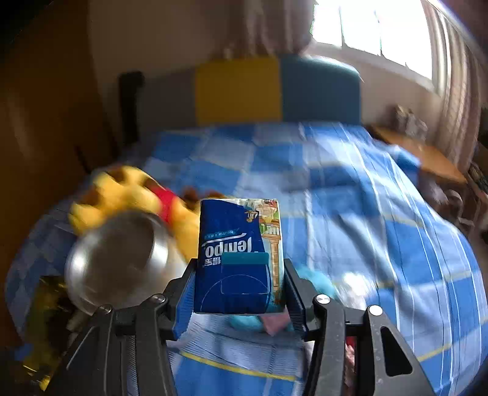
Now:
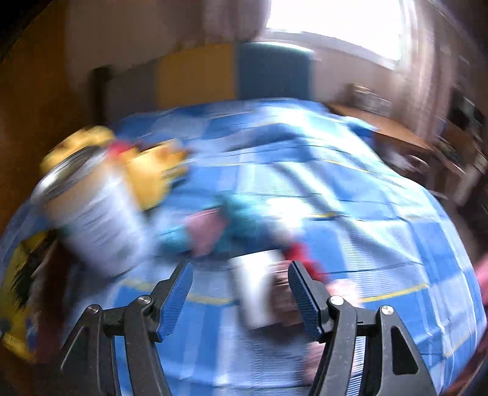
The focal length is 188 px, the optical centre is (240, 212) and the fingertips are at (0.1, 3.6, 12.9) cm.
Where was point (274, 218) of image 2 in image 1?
[344, 289]
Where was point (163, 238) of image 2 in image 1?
[227, 318]
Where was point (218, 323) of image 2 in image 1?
[279, 393]
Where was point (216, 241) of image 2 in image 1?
[285, 325]
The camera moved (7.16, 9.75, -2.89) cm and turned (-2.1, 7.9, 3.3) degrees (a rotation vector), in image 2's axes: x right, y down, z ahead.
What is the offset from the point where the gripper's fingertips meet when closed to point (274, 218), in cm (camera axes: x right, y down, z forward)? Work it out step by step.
In image 1: (344, 289)
Lens distortion: too large to triangulate
Estimated depth ≈ 25.8 cm
Right of the camera = (x - centre x) × depth / focal length = (274 - 240) × 25.8 / 188 = 4.7 cm
Down from the camera = (y - centre y) × depth / focal length = (218 - 212) × 25.8 / 188 = 0.8 cm
From the fingertips = (right, down, depth) - fingertips = (4.7, 0.8, 25.8) - (0.1, 3.6, 12.9) = (4.6, -2.8, 12.9) cm
If I closed now, would that point be between the fingertips? no
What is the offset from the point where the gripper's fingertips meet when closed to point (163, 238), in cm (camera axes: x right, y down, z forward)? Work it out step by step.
In image 1: (227, 318)
Lens distortion: too large to triangulate
Estimated depth ≈ 25.4 cm
Right of the camera ≈ -11.2 cm
Down from the camera ≈ 3.7 cm
From the fingertips = (right, down, depth) - fingertips = (-11.2, 3.7, 25.4) - (0.1, 3.6, 12.9) = (-11.3, 0.1, 12.5) cm
If I closed now, would that point be between the fingertips? no
